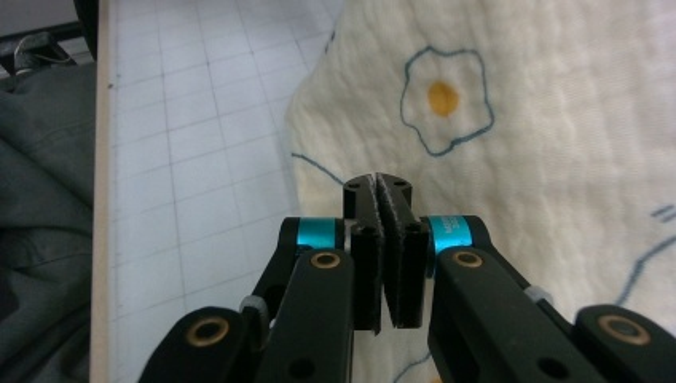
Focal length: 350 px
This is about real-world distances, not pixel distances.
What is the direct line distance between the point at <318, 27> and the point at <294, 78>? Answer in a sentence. The estimated distance from the point at <294, 78> to the point at <318, 27> is 4.1 centimeters.
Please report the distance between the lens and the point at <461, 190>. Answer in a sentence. The camera sees the point at <461, 190> at a depth of 11.5 centimeters.
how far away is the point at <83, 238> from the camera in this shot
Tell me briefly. The depth of the point at <83, 238> is 25.4 centimeters.
